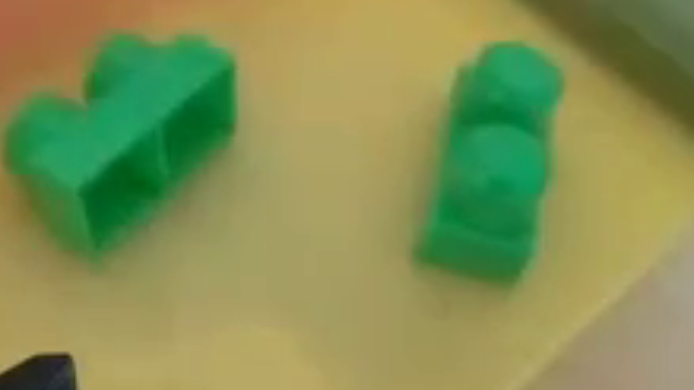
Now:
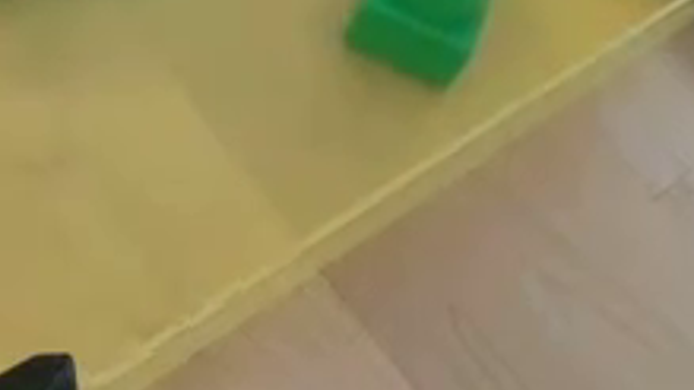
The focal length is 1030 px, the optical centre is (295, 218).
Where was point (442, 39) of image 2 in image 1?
[504, 246]
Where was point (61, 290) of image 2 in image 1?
out of view
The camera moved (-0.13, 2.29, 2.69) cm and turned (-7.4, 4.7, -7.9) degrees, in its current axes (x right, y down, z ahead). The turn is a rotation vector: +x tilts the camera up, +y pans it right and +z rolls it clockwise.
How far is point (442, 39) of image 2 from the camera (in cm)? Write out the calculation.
Match in image 1: (504, 246)
Lens distortion: small
Without the rotation = (504, 246) rotated by (7.4, -4.7, 7.9) degrees = (421, 136)
Disparity in y = 136 − 39 = 97 px
Pixels from centre = 136 − 218 = -82 px
Depth = (focal length × move down − pixels from centre × move ahead) / disparity = (1030 × 2.29 − (-82) × 2.69) / 97 = (2358.7 − (-220.58)) / 97 = 2579.28 / 97 = 26.6 cm
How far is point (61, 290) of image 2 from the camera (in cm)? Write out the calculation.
Match in image 1: out of view, so can't triangulate
Estimated depth ≈ 22.5 cm
